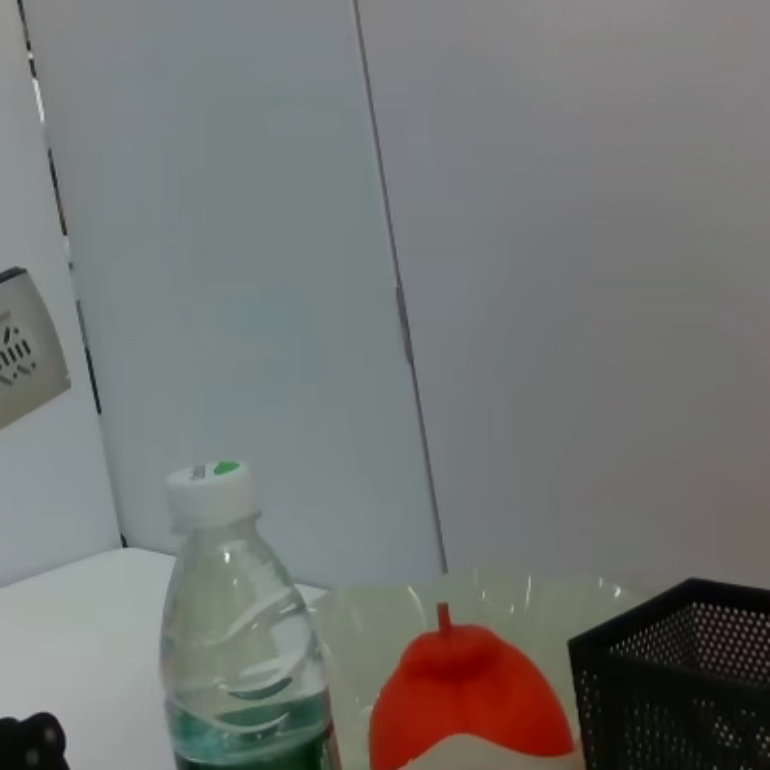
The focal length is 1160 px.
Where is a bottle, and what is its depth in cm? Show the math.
Pixel: (248, 702)
Opposite edges: (161, 655), (312, 631)
Span in pixels = sqrt((312 - 161)^2 + (655 - 631)^2) = 153 px
Actual span: about 5.5 cm
Distance = focal length * actual span / span in pixels = 1160 * 5.5 / 153 = 41.7 cm
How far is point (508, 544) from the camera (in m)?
0.679
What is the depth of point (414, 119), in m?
0.662
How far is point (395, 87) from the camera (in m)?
0.669
